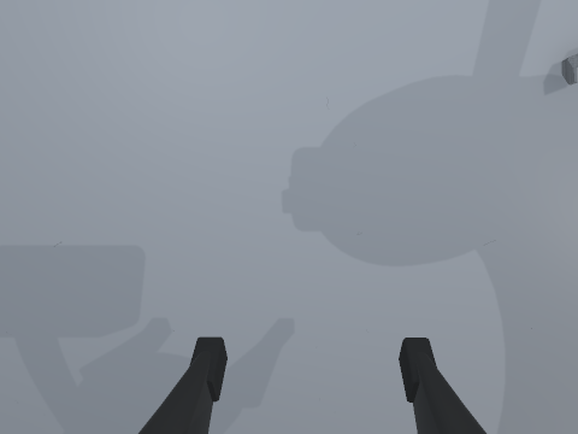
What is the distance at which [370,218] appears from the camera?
0.181 meters

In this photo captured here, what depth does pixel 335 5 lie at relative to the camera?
0.427 feet

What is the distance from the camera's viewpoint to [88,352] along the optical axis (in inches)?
9.78

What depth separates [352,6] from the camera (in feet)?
0.427

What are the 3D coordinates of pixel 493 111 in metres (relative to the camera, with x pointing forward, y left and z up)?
(0.148, -0.081, 0.042)

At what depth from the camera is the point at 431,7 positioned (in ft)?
0.423

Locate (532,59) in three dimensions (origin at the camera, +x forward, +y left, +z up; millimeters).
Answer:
(136, -90, 58)

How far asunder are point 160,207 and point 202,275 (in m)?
0.045

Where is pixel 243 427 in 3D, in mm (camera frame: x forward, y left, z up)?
(299, 34, -161)

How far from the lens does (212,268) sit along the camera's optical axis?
0.203 metres

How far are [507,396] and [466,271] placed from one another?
134 millimetres

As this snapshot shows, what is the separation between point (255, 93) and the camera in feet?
0.489

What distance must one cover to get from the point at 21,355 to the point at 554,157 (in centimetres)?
31.6

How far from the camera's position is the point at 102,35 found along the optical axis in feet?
0.459

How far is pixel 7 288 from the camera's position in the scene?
217 mm

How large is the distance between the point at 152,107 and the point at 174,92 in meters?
0.011
